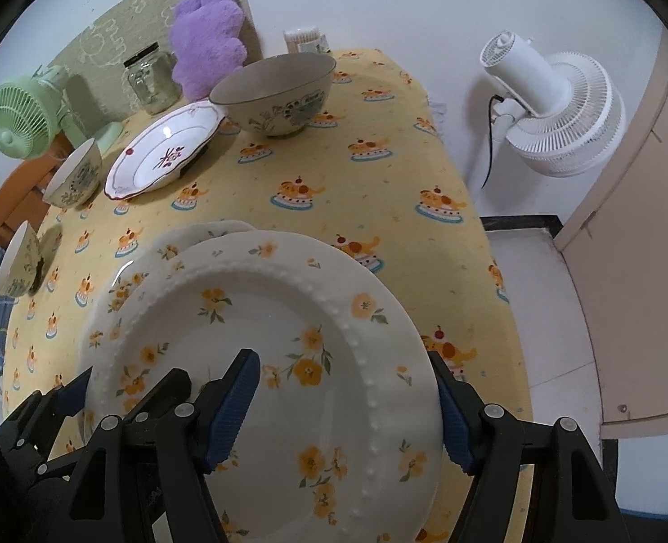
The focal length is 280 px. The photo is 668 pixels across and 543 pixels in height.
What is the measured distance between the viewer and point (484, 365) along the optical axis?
14.3 centimetres

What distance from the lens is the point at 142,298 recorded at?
129mm

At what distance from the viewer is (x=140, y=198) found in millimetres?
261

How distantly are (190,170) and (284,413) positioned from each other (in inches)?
10.64

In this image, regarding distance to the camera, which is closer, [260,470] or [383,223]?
[260,470]

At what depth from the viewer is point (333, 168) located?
0.231 metres

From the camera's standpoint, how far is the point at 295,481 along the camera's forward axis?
0.326 ft

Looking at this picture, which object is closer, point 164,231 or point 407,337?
point 407,337

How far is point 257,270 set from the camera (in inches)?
4.73

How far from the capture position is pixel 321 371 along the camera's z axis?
0.114 meters

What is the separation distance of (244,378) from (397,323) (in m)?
0.061

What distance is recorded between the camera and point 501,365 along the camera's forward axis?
0.141m

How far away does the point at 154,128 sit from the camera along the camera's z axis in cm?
29.4

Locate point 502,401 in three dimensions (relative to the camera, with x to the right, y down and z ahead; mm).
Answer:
(101, 77, 131)

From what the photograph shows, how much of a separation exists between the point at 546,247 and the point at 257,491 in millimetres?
1297

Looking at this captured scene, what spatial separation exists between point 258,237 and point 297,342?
0.172ft

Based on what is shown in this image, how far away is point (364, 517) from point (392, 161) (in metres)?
0.247

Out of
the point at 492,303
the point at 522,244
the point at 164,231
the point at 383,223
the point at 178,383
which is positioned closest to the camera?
the point at 178,383

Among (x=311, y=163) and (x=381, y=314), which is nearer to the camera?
(x=381, y=314)

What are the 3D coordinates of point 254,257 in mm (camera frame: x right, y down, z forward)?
(-36, -7, 123)

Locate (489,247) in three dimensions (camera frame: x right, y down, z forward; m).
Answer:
(0.114, -0.019, 0.181)

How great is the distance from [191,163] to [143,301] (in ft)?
0.683

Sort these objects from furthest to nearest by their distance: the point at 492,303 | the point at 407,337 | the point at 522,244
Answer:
1. the point at 522,244
2. the point at 492,303
3. the point at 407,337
